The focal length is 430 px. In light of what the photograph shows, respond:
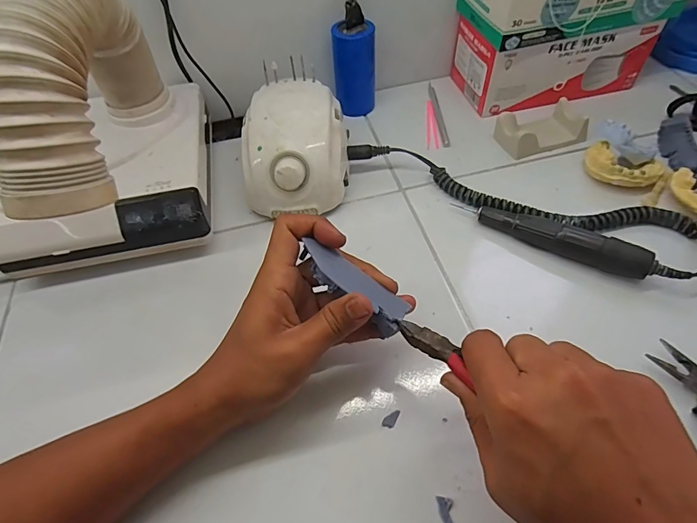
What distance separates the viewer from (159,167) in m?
0.408

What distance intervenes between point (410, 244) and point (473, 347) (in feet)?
0.594

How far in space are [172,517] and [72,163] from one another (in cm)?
23.5

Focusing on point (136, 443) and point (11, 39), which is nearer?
point (11, 39)

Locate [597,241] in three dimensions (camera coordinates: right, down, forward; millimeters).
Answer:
(213, -17, 376)

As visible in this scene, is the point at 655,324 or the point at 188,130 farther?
the point at 188,130

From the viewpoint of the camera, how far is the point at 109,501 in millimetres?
257

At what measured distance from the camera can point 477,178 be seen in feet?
1.495

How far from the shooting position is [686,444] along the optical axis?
0.679ft

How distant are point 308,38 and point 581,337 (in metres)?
0.406

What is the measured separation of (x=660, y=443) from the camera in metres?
0.199

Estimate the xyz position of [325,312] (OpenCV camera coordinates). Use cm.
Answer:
(-1.6, 3.5, 29.6)

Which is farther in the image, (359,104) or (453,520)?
(359,104)

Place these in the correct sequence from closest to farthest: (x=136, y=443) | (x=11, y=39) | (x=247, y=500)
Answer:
(x=11, y=39) → (x=136, y=443) → (x=247, y=500)

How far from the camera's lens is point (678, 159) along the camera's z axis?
1.494ft

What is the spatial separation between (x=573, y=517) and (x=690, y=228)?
323 millimetres

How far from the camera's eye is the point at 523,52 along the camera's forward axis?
0.468 metres

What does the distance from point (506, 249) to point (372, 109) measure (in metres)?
0.262

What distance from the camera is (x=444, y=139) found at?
50.2 centimetres

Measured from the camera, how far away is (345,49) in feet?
1.596

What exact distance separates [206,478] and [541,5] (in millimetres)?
508

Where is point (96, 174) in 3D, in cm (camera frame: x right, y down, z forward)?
(-15.7, -5.4, 26.1)

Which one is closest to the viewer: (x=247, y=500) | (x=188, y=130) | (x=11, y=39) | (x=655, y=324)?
(x=11, y=39)
